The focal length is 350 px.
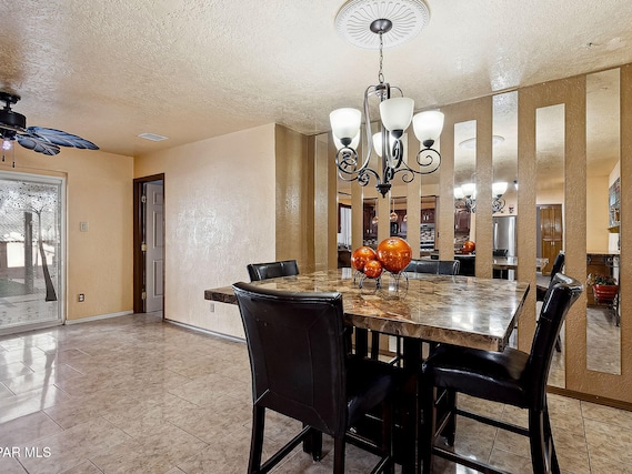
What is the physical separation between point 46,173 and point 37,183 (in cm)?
17

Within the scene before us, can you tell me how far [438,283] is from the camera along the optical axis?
6.68 ft

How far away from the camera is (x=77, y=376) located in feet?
9.81

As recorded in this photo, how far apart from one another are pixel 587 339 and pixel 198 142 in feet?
14.7

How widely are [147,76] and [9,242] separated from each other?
3.27 m

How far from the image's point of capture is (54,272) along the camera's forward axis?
15.6ft

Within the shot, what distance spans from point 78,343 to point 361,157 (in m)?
3.84

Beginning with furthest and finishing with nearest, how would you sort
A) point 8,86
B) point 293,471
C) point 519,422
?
point 8,86, point 519,422, point 293,471

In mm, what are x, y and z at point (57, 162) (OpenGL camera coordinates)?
(-3368, 971, -4659)

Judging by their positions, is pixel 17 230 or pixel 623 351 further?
pixel 17 230

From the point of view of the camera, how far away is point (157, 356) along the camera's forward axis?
3.49 metres

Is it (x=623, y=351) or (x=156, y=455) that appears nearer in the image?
(x=156, y=455)

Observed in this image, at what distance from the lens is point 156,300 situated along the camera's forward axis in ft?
18.5

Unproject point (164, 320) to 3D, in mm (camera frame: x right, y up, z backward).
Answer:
(-2096, -1160, -4915)

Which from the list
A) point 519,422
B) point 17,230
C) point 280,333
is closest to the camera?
point 280,333

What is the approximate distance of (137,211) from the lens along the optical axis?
5424 millimetres

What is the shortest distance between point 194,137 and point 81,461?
3.41 m

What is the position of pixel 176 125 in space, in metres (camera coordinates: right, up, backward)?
(-1.53, 1.22, -3.86)

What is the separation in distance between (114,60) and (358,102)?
189cm

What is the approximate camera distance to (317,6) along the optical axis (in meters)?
1.83

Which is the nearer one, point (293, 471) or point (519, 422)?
point (293, 471)

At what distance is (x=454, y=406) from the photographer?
6.30ft

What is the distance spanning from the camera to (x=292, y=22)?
77.8 inches
